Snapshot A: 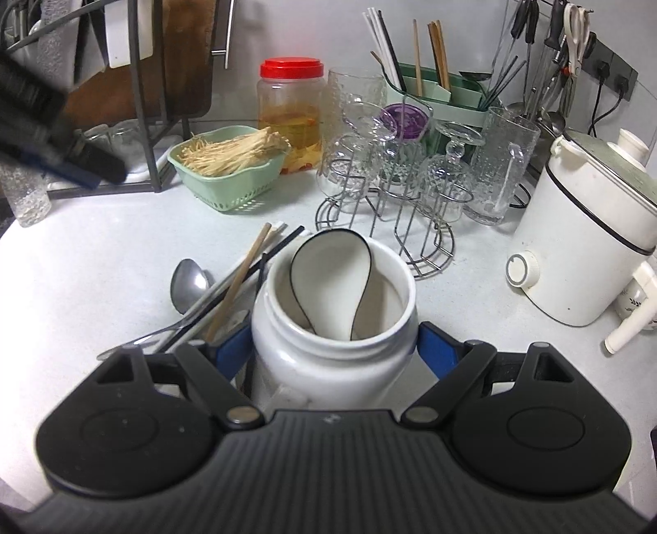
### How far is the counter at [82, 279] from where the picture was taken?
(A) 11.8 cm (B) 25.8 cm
B

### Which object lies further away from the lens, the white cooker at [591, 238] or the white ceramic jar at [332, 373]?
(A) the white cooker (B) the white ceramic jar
A

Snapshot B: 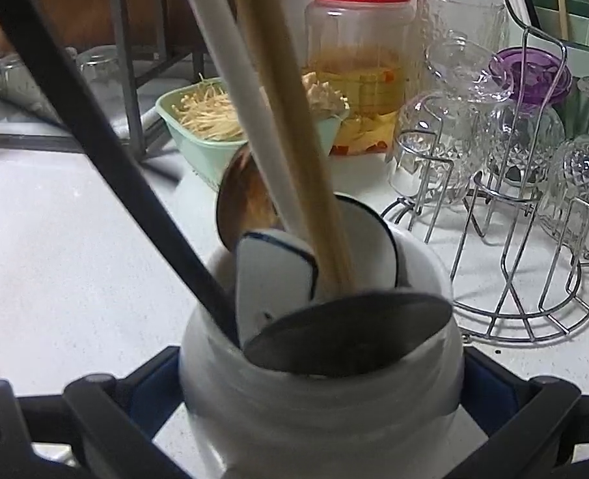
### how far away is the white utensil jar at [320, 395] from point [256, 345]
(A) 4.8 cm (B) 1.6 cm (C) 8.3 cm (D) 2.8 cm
B

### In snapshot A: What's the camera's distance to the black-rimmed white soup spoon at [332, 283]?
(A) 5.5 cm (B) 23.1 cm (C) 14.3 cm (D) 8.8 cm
C

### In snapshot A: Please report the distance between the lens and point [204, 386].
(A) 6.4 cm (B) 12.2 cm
A

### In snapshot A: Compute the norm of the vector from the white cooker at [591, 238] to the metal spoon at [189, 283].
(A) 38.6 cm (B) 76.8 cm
A

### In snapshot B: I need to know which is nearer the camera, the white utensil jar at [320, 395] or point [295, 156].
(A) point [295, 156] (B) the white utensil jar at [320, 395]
A

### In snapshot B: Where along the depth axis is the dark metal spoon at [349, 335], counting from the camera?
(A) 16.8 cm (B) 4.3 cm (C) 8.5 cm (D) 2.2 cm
C

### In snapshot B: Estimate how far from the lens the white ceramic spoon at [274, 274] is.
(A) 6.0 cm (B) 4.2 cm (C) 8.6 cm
C

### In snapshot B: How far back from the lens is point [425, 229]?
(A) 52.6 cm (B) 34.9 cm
B

